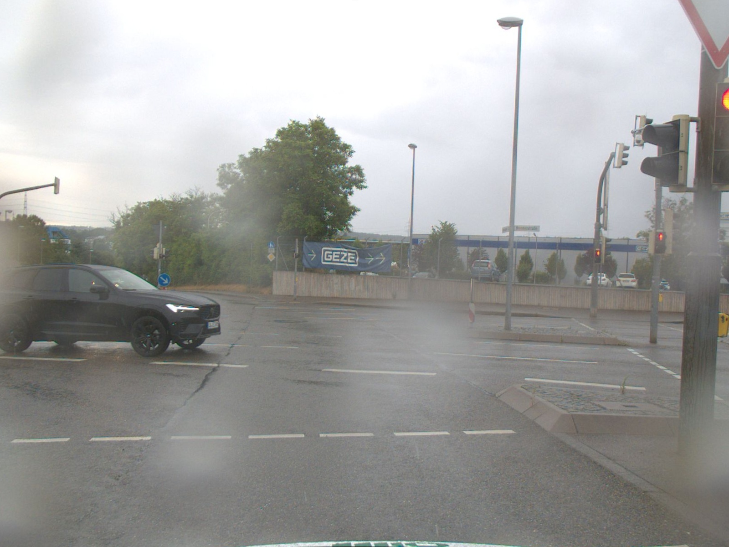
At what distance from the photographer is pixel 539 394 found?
823 centimetres

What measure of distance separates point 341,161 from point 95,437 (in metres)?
46.8

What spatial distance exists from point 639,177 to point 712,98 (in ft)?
2.79

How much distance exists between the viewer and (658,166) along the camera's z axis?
21.3ft

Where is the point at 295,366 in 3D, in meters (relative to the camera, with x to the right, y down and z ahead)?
(-1.14, 1.45, 12.05)

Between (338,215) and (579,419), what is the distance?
42.8 m

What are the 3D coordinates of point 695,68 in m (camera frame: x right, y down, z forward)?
(2.85, -1.69, 6.39)

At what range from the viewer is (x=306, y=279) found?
148 ft

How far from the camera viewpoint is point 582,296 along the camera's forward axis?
34.4 meters

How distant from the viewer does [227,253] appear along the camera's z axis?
7010 centimetres

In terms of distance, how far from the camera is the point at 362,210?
161 ft

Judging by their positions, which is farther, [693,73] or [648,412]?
[648,412]

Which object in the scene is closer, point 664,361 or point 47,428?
point 47,428

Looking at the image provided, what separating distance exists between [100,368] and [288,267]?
36990mm

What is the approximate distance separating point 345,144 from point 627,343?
3459 cm

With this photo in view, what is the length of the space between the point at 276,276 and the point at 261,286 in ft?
24.4

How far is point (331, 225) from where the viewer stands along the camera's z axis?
49.1m

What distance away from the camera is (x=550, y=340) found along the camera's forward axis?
60.1 feet

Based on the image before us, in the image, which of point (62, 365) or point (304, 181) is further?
point (304, 181)

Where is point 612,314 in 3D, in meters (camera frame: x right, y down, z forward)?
(10.65, 1.69, 31.78)

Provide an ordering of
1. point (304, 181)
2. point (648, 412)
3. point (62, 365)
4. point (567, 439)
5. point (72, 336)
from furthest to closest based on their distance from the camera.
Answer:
point (304, 181), point (72, 336), point (62, 365), point (648, 412), point (567, 439)

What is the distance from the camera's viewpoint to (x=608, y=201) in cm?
3124

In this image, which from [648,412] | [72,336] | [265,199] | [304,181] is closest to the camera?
[648,412]
